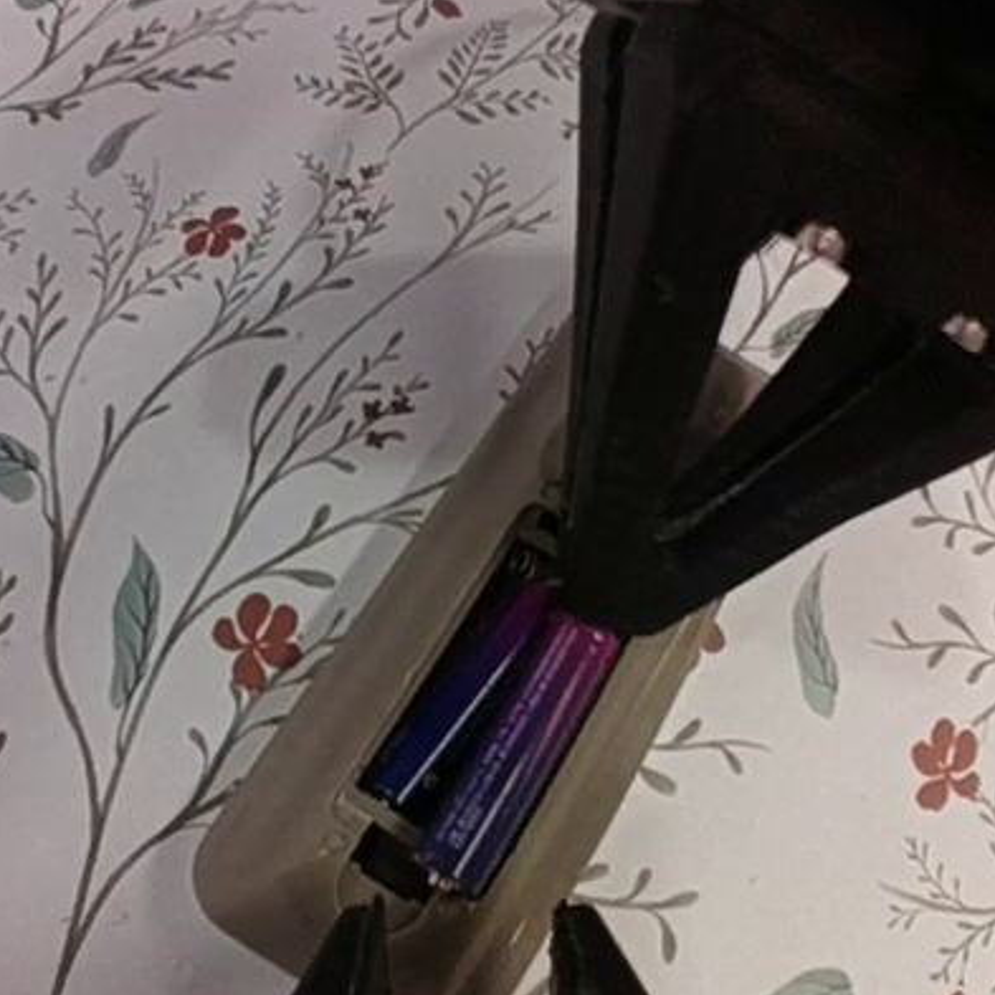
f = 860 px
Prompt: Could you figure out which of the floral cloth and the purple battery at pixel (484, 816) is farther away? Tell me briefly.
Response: Farther: the floral cloth

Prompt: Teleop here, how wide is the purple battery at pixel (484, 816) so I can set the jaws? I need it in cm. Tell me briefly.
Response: I'd say 1.0cm.

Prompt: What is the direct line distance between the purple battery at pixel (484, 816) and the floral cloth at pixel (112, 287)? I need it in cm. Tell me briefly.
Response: 12.7cm

